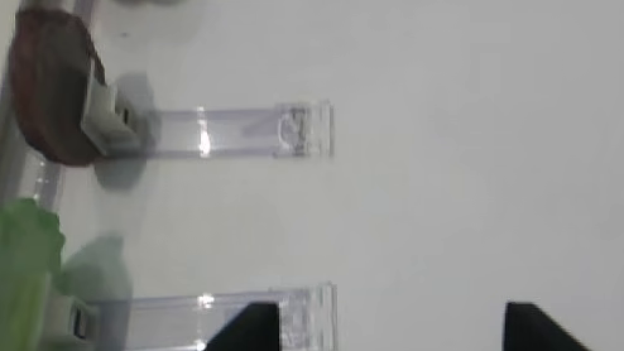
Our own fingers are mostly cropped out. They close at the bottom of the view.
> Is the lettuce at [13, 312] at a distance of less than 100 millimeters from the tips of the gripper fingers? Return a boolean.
False
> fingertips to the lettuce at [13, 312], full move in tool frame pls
Left 171 millimeters, down 77 millimeters, forward 143 millimeters
